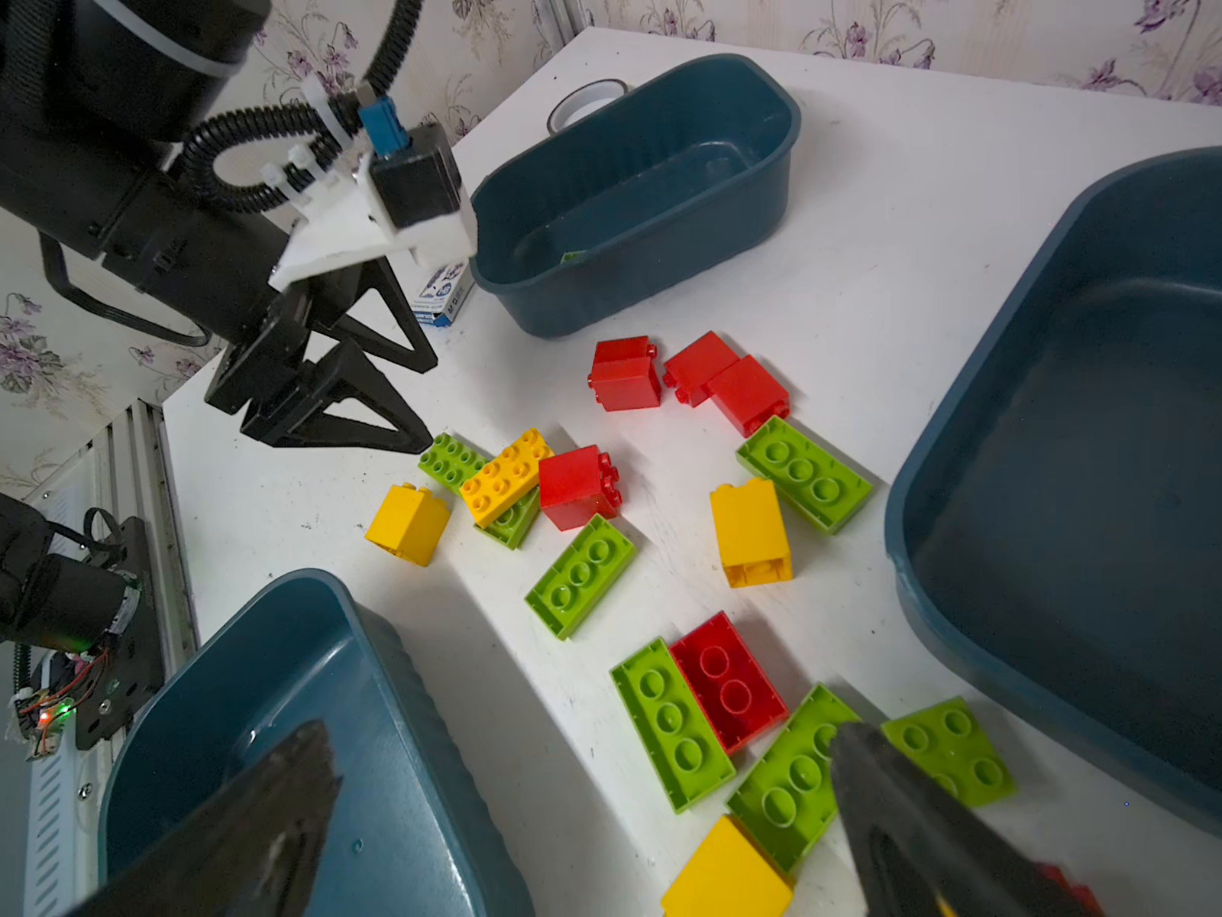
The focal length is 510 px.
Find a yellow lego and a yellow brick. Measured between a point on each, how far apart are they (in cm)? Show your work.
Yellow lego: at (748, 513), depth ≈ 25.3 cm
Yellow brick: at (412, 517), depth ≈ 33.6 cm
Offset across the image ≈ 19.2 cm
Depth offset = 33.6 − 25.3 = 8.3 cm
Total distance = √(offset across the image² + depth offset²) = √(19.2² + 8.3²) = 20.9 cm
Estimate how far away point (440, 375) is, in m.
0.446
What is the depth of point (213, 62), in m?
0.180
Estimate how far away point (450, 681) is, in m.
0.303
